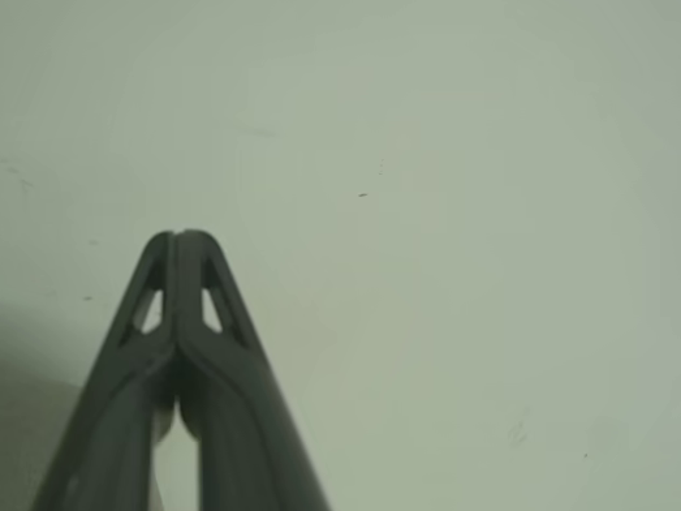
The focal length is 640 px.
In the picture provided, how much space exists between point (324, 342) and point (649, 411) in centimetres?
37.8

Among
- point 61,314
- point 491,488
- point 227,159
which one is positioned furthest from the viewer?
point 491,488

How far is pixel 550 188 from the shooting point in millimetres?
620

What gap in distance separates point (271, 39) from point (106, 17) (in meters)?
0.15

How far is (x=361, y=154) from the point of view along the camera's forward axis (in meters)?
0.60

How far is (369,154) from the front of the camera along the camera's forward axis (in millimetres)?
598

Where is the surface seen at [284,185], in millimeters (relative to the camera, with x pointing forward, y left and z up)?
(626, 54, 69)

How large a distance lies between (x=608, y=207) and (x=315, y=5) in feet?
1.06

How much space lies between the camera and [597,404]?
2.640 feet

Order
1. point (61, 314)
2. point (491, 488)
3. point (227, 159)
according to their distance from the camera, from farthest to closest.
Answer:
point (491, 488)
point (61, 314)
point (227, 159)

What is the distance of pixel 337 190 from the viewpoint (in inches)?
24.30

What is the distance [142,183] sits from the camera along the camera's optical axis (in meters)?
0.64

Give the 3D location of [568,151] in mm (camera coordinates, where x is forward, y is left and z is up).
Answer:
(600, -191, 90)

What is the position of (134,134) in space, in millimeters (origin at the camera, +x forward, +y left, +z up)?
(604, 203, 122)

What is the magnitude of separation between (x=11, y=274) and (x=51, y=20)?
1.015 feet

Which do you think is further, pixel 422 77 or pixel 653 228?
pixel 653 228

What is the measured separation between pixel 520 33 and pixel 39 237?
0.51 metres

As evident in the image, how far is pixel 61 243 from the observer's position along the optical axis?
0.66 metres

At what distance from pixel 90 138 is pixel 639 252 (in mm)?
542

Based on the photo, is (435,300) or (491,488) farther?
(491,488)

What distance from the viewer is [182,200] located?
656 millimetres

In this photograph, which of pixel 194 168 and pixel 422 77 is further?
pixel 194 168

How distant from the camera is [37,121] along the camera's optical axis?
0.57 metres
